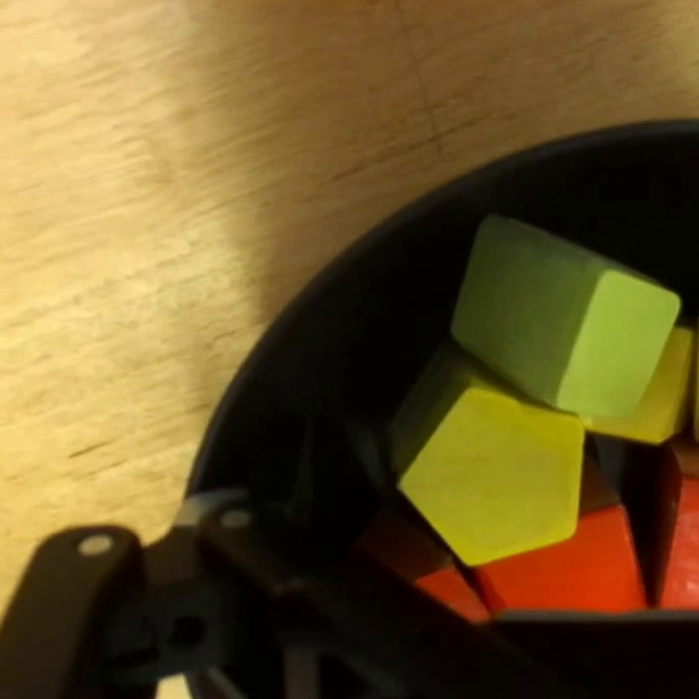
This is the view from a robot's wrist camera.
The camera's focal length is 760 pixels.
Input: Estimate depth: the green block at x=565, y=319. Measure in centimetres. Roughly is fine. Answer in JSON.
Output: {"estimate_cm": 14}
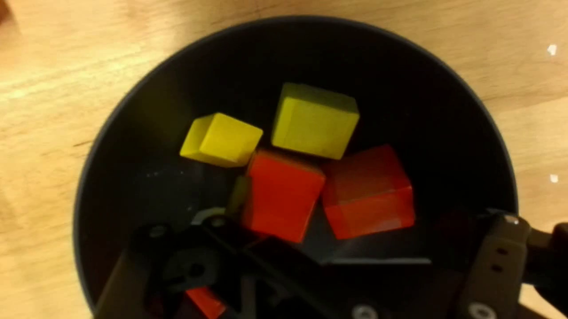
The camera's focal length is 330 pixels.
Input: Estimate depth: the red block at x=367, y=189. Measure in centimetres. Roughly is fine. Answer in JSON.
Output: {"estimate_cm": 15}
